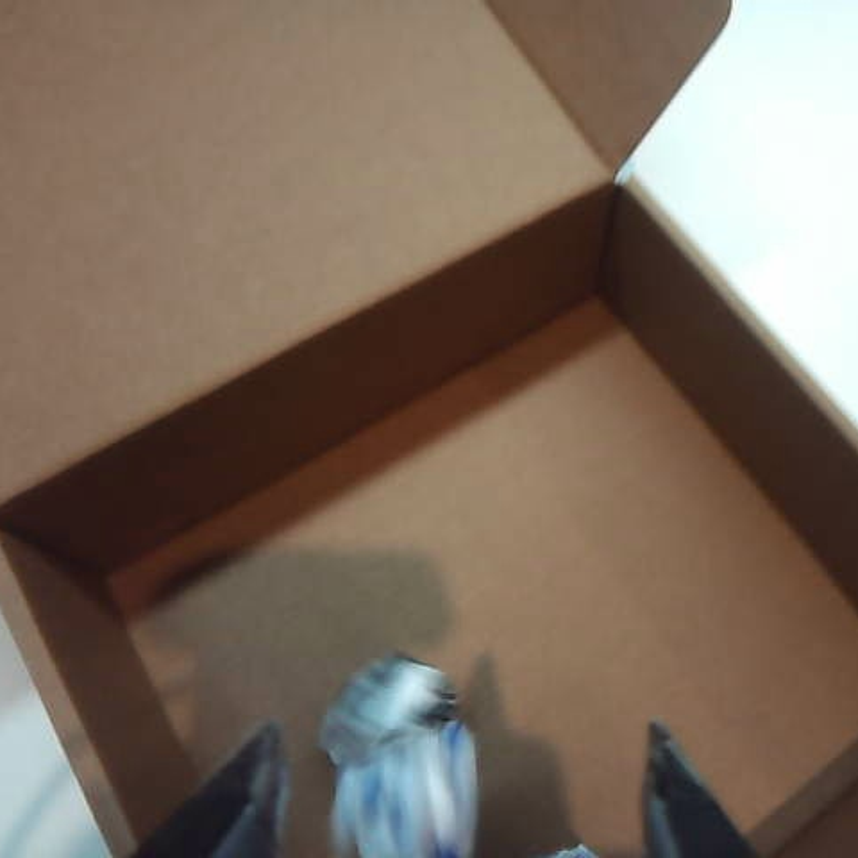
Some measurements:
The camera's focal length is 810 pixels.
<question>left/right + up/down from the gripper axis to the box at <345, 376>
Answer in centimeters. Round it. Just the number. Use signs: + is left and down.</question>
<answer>+5, +3</answer>
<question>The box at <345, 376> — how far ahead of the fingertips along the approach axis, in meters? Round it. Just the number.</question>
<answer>0.17</answer>
